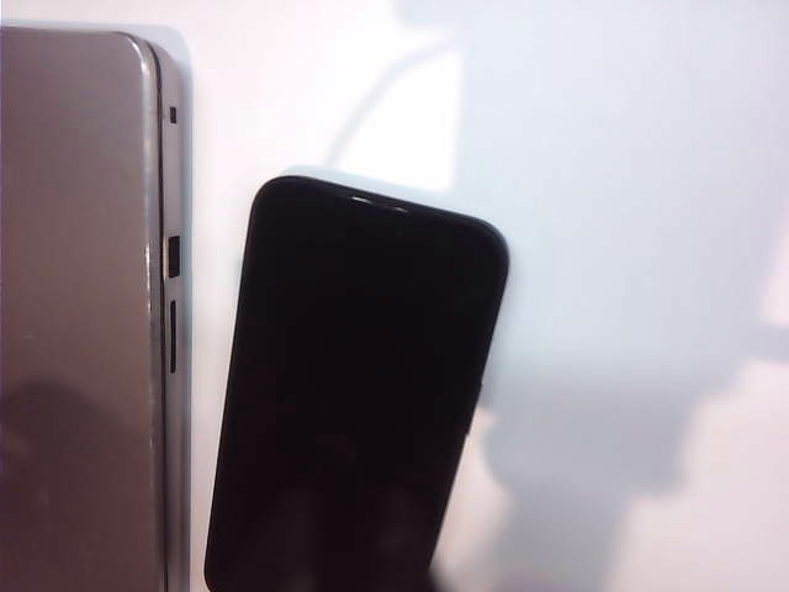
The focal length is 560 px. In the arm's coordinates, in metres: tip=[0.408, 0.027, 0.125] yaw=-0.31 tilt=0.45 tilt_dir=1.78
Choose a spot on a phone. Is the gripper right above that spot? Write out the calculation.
Phone: at (358, 382)
Where the gripper would land: (438, 375)
Offset right in the image ≈ -0.026 m
Offset up in the image ≈ -0.004 m
Image right, in the arm's axes = (cos(yaw), sin(yaw)) = (cos(-0.31), sin(-0.31)) = (0.952, -0.305)
Image up, in the arm's axes = (-sin(yaw), cos(yaw)) = (0.305, 0.952)
Move = offset right × image right + offset up × image up = -0.026 × (0.952, -0.305) + (-0.004) × (0.305, 0.952) = (-0.026, 0.004) m
Target = tip + move = (0.408, 0.027) + (-0.026, 0.004) = (0.382, 0.031) m
Distance to move = √((-0.026)² + 0.004²) = 0.026 m
Lined up (within 0.02 m)? 0.026 ≥ 0.02, so no
